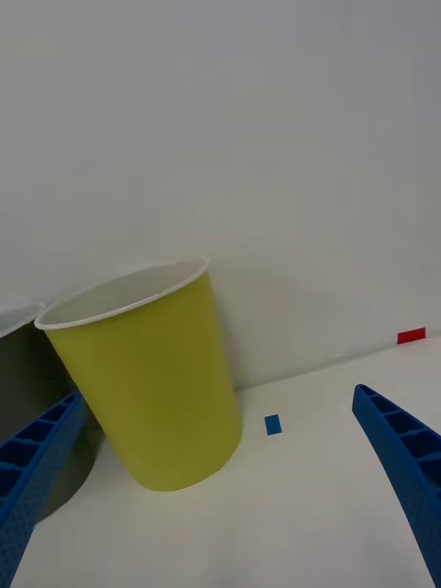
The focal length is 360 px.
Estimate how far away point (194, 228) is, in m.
0.497
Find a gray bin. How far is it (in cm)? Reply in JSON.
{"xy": [24, 363], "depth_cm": 39.7}
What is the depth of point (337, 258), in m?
0.518
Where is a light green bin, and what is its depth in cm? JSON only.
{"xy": [152, 386], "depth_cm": 36.0}
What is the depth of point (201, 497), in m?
0.396
